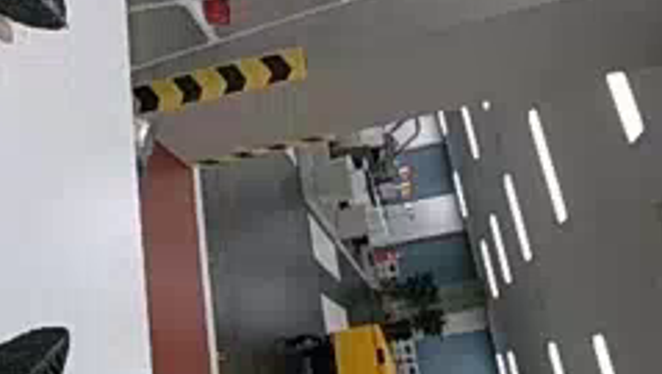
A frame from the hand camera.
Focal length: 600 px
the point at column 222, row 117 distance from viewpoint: 2730 mm.
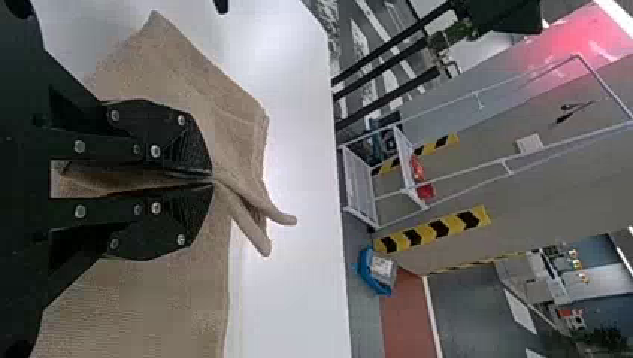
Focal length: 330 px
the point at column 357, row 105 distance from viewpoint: 3230 mm.
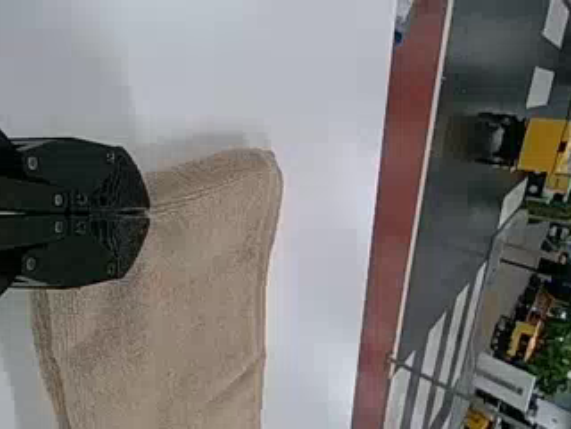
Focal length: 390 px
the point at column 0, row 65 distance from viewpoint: 179 mm.
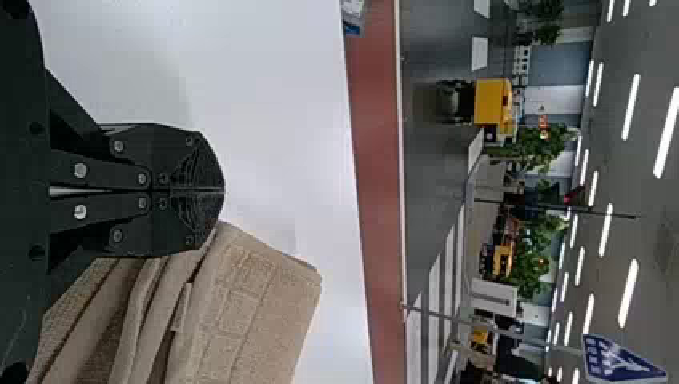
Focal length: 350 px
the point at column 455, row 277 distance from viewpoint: 5971 mm.
